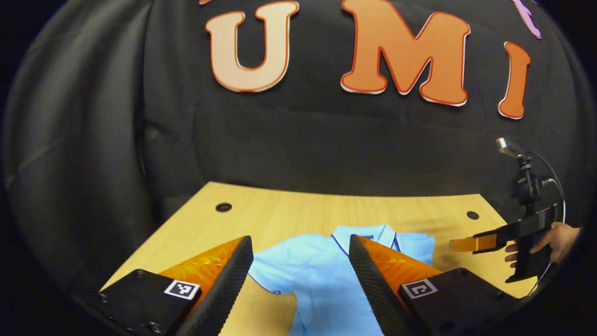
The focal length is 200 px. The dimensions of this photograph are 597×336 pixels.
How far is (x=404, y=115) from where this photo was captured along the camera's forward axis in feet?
1.558

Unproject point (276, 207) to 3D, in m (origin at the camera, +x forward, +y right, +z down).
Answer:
(0.624, -0.069, 0.142)

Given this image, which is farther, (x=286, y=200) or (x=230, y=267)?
(x=286, y=200)

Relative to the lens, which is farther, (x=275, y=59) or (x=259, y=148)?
(x=259, y=148)

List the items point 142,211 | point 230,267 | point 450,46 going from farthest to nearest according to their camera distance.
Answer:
point 142,211 > point 450,46 > point 230,267

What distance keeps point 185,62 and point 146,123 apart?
1.132 ft

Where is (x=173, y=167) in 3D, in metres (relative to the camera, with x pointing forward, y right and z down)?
(0.713, -0.517, 0.006)

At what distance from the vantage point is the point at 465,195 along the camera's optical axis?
23.48 inches

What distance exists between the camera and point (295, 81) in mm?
488

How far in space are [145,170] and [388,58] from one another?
960mm

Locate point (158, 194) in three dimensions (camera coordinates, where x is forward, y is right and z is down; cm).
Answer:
(72.3, -61.3, 14.4)

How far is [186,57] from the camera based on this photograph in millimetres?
519

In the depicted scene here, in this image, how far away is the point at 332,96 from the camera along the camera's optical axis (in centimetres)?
49.2

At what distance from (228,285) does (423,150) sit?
623 millimetres

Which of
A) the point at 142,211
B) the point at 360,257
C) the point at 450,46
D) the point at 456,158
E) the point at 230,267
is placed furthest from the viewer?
the point at 142,211

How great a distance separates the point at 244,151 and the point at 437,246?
0.678 metres

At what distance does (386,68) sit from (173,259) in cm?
75.7

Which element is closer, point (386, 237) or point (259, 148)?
point (386, 237)

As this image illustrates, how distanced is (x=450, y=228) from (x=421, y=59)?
0.551 m

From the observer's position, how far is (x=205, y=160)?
713 mm

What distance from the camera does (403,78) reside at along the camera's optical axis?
0.410 metres

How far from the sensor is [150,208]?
0.660 m

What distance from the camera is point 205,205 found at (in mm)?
607
